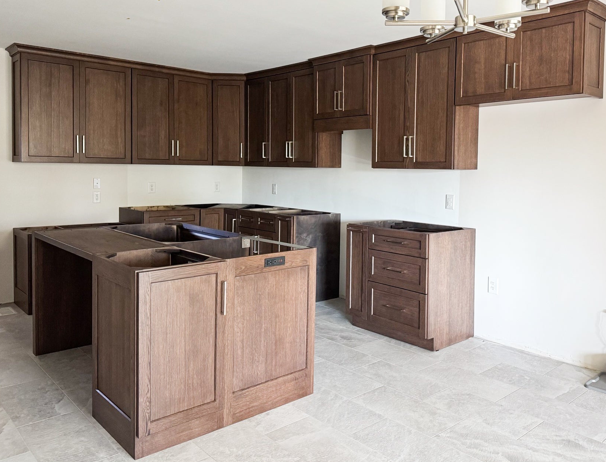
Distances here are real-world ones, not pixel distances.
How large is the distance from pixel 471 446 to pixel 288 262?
4.21 feet

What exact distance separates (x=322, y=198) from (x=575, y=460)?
3514 millimetres

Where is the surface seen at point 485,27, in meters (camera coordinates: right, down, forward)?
(0.69, -0.77, 1.94)

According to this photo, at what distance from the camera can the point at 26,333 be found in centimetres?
396

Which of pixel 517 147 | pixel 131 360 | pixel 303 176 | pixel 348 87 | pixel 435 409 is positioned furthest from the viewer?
pixel 303 176

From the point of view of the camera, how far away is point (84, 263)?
144 inches

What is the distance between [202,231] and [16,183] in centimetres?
238

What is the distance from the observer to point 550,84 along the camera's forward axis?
319 cm

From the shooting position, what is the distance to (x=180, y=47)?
14.5 feet

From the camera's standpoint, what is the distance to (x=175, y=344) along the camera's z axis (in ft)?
7.75

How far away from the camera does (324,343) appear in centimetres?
387

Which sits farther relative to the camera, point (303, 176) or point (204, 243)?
point (303, 176)

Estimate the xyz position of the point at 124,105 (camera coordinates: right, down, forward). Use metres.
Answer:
(-1.75, -1.23, 5.06)

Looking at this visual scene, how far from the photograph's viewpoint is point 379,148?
4.32 meters

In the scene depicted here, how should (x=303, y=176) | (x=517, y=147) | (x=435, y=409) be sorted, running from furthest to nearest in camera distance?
(x=303, y=176) > (x=517, y=147) > (x=435, y=409)

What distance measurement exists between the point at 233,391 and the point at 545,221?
8.08ft

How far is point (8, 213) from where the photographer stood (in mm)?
4738

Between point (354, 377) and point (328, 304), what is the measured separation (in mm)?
1786

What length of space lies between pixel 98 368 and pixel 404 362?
1973 millimetres

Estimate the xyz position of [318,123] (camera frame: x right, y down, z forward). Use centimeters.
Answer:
(14, -102, 486)

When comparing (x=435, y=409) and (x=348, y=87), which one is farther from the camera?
(x=348, y=87)

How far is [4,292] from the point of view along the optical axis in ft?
15.7
